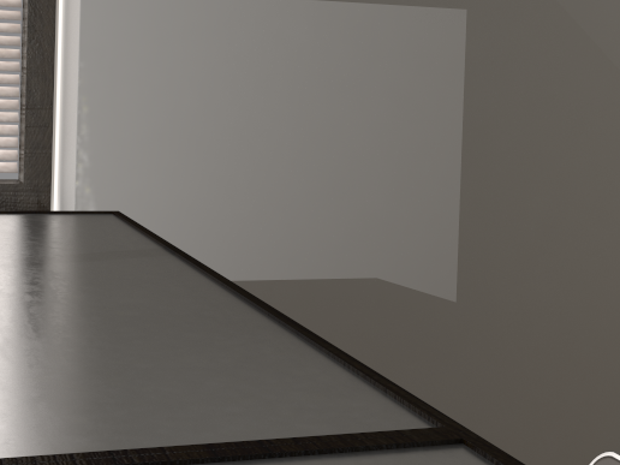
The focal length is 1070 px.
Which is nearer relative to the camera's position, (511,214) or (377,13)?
(377,13)

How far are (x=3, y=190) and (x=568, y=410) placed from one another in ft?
5.92

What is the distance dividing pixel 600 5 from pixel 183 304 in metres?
2.25

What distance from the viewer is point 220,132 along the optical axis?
2804 millimetres

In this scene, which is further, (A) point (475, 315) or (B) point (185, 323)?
(A) point (475, 315)

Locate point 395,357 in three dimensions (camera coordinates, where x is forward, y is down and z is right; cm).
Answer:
(308, 35, 24)

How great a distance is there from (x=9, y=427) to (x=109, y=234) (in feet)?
3.55

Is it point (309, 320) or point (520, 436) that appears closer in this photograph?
point (309, 320)

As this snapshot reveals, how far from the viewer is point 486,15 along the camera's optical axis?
304 cm

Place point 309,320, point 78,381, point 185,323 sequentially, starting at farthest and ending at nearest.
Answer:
point 309,320, point 185,323, point 78,381

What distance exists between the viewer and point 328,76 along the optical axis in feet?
9.49

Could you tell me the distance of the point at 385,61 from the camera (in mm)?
2947

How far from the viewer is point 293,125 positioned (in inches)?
113

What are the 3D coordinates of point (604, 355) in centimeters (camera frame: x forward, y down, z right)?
(334, 37, 90)

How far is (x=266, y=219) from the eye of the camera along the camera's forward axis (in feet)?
9.46

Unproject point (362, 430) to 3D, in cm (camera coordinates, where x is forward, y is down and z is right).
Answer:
(86, 16, 4)

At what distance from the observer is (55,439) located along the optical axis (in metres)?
0.80

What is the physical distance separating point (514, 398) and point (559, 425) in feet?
0.61

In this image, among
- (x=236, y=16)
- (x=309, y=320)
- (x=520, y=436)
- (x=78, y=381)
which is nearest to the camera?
(x=78, y=381)

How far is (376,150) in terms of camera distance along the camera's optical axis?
297 cm

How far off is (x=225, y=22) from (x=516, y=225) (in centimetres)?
106

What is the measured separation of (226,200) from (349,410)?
1954mm

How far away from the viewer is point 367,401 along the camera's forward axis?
0.94 meters
